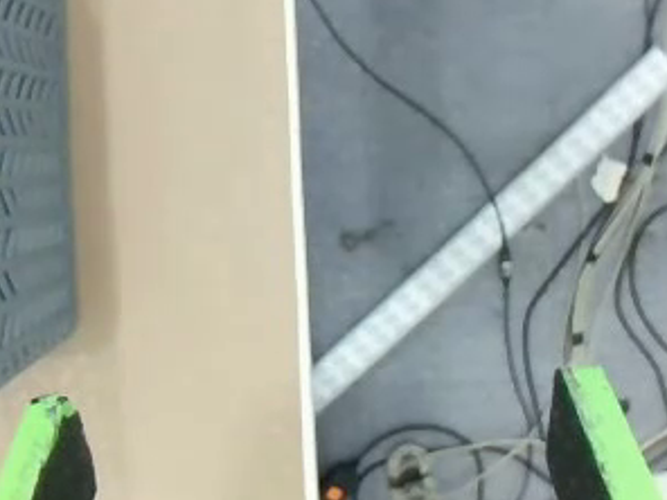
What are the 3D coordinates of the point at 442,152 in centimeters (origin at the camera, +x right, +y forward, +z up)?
(16.9, 125.3, 15.2)

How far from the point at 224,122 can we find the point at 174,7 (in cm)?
6.9

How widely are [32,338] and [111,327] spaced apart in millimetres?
74

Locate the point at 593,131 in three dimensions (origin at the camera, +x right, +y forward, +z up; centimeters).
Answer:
(41.2, 124.2, 18.6)

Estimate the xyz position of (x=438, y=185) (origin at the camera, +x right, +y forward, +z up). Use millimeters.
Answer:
(162, 1257, 99)

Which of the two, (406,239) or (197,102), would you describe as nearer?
(197,102)

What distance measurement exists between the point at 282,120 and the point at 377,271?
2.860 feet

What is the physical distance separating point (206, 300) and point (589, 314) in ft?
3.22

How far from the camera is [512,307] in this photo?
4.254 feet

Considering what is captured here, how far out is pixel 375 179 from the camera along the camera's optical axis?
4.148ft

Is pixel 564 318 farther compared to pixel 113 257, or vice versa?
pixel 564 318

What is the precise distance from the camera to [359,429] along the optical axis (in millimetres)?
1333

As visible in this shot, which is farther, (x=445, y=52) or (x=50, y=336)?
(x=445, y=52)

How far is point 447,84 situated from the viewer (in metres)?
1.24

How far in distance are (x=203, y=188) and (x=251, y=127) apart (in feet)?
0.13

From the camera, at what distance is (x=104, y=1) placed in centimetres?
42.1

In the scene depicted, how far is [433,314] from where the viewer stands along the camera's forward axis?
130.8 cm

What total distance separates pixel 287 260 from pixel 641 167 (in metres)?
0.99

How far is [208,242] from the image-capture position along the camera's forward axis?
42.4 centimetres

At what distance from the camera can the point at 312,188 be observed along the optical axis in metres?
1.28

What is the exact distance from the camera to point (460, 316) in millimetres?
1305
